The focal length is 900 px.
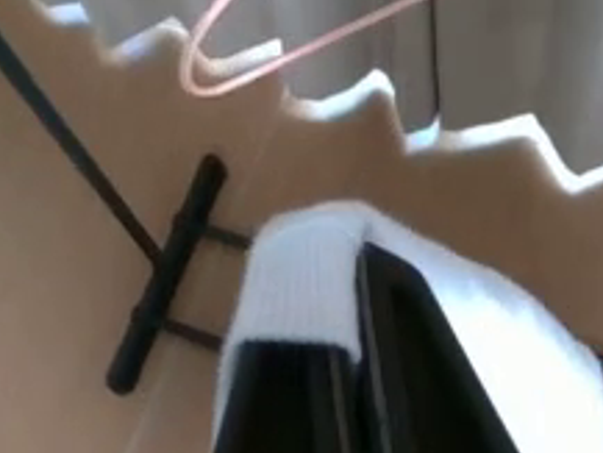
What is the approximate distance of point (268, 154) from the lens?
4.848 ft

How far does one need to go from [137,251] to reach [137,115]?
0.246 m

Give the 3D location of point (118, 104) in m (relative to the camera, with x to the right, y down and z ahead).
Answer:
(-0.313, -0.206, 1.560)

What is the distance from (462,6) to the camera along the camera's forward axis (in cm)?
111.2

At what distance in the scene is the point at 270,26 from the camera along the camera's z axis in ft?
4.312

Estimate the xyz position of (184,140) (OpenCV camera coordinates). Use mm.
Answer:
(-193, -140, 1511)

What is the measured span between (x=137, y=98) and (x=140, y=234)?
0.378m

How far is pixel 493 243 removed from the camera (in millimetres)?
1361

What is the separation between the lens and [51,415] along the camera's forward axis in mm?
1363

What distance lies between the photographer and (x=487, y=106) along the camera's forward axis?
133.4 centimetres

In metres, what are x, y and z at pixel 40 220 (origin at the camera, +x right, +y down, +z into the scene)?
(-0.435, -0.008, 1.502)

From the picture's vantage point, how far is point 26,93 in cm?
92.9

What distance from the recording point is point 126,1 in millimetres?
1482

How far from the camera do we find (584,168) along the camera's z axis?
136.2 centimetres
